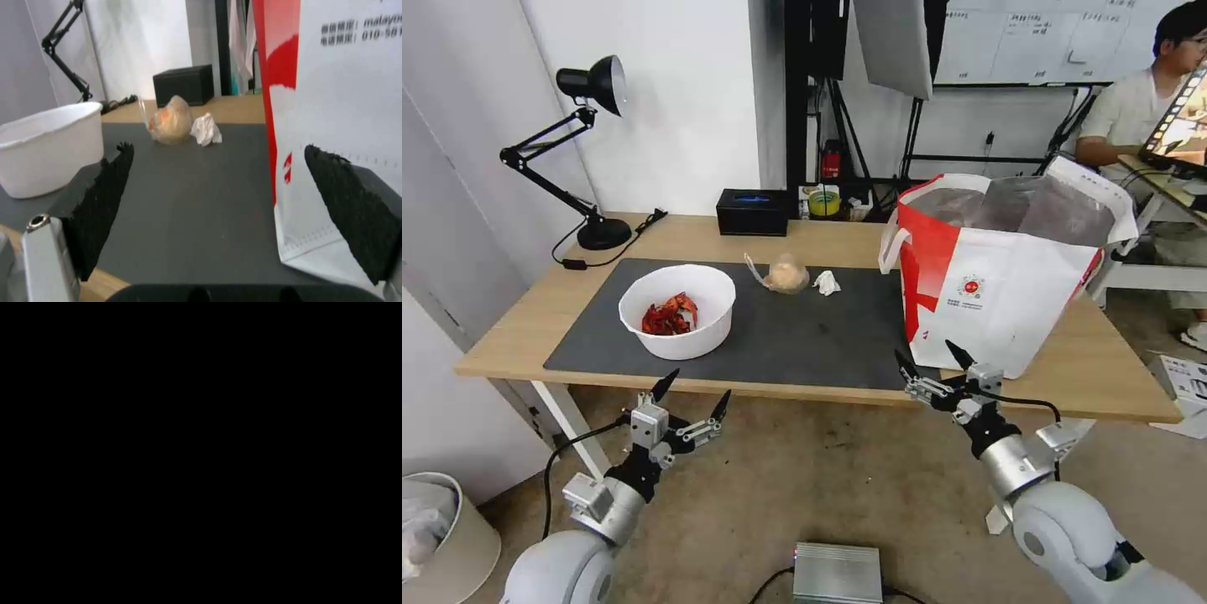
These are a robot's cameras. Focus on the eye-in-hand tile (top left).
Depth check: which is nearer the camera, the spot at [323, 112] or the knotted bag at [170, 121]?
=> The spot at [323, 112]
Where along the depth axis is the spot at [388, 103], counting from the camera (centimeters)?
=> 13.1 centimeters
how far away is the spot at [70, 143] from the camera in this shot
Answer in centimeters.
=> 38.6 centimeters
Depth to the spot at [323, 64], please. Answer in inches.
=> 5.9 inches
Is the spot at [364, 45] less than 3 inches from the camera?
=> No
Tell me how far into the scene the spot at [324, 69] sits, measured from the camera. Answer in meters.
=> 0.151 meters
